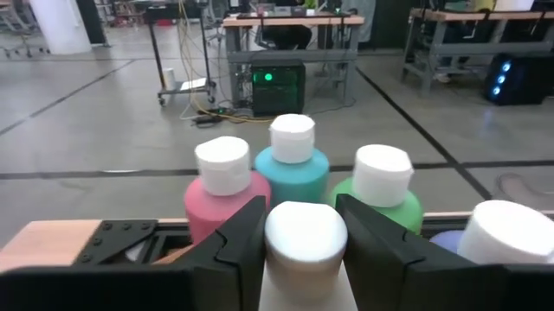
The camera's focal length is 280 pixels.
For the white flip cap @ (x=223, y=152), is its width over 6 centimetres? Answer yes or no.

No

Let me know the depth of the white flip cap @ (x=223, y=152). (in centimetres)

About 14.3 centimetres

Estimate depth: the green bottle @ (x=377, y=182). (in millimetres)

About 136 millimetres

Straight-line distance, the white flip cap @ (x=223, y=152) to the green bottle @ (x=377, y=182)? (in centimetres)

About 7.8 centimetres

